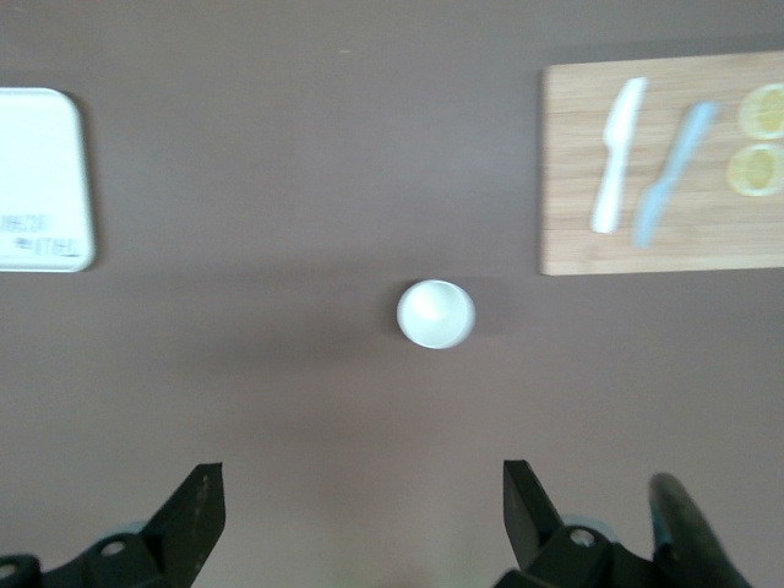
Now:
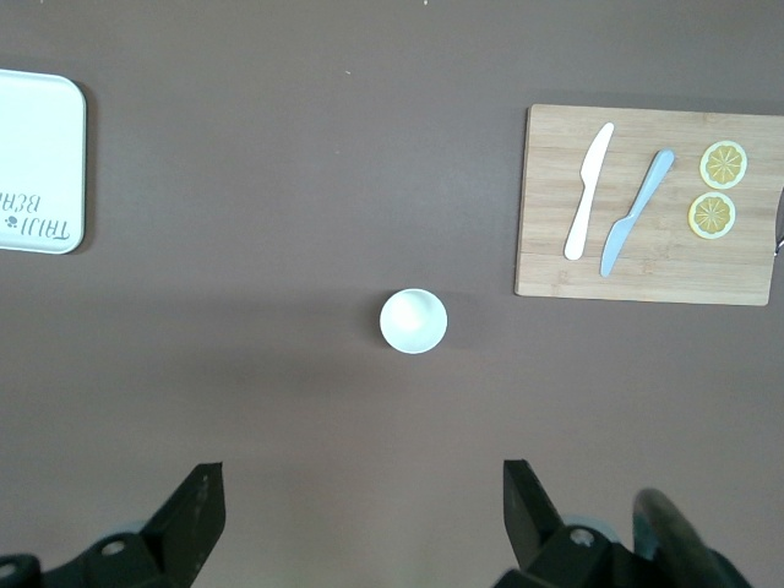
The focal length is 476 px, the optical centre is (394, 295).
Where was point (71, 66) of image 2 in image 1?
[59, 77]
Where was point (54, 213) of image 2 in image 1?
[63, 231]
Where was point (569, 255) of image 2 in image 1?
[597, 228]
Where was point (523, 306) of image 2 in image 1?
[552, 286]
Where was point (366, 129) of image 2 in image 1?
[370, 111]
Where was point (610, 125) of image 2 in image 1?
[637, 80]
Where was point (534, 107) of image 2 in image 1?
[550, 68]
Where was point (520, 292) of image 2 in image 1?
[547, 272]
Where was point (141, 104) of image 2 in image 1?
[134, 109]
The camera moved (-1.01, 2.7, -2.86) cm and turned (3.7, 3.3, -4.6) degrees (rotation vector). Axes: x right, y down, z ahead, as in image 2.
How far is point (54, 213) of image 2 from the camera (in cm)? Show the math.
In image 1: (63, 231)
Lens distortion: small
Corrected for the turn = (63, 231) rotated by (-3.7, -3.3, 4.6) degrees = (29, 232)
Shift in x = 29 - 54 = -25 px
Pixels from centre = 29 - 394 = -365 px
Depth = (focal length * move right - pixels from centre * move ahead) / shift = (476 * (-1.01) - (-365) * (-2.86)) / (-25) = (-480.76 - 1043.9) / (-25) = -1524.66 / (-25) = 61.0 cm
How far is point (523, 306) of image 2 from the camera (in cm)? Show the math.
In image 1: (552, 286)
Lens distortion: small
Corrected for the turn = (552, 286) rotated by (-3.7, -3.3, 4.6) degrees = (521, 328)
Shift in y = 328 - 306 = 22 px
Pixels from centre = 328 - 295 = 33 px
Depth = (focal length * move down - pixels from centre * move ahead) / shift = (476 * 2.7 - 33 * (-2.86)) / 22 = (1285.2 - (-94.38)) / 22 = 1379.58 / 22 = 62.7 cm
